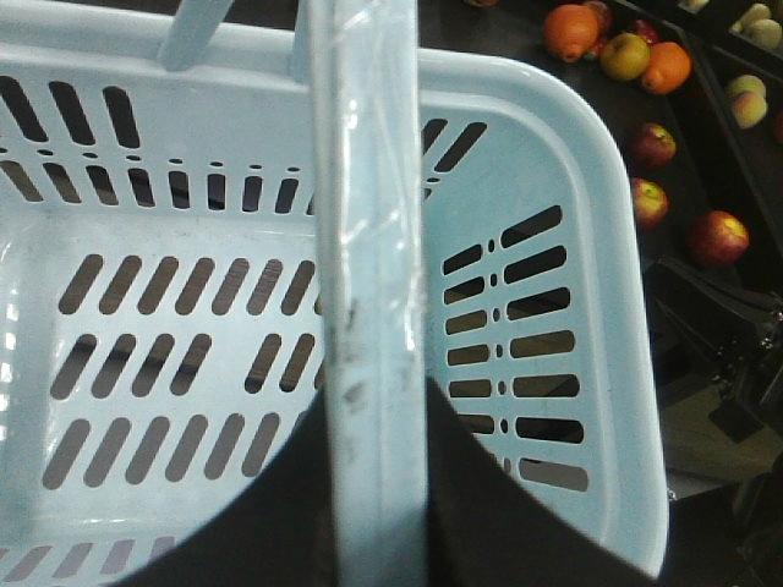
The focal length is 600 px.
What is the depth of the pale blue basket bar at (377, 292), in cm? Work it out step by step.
Real size: about 1.4 cm
Endpoints: (319, 294), (423, 291)
Size in pixels = sqrt((423 - 319)^2 + (294 - 291)^2) = 104 px
Depth = focal length * real size / size in pixels = 600 * 1.4 / 104 = 8.1 cm
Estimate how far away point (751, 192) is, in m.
0.930
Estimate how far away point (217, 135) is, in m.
0.233
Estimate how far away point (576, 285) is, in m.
0.227
